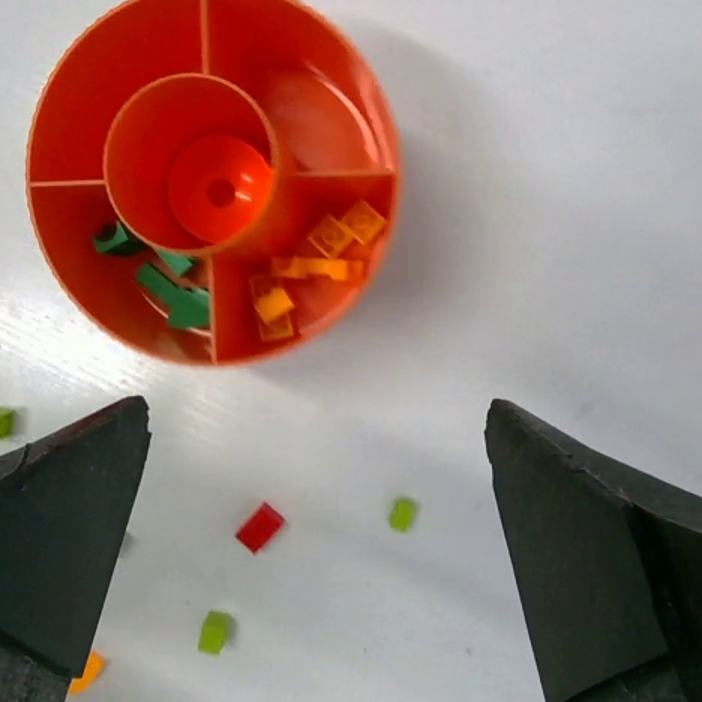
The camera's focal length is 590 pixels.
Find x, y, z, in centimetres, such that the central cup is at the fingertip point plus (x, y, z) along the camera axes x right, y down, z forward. -5.8, -10.2, 11.1
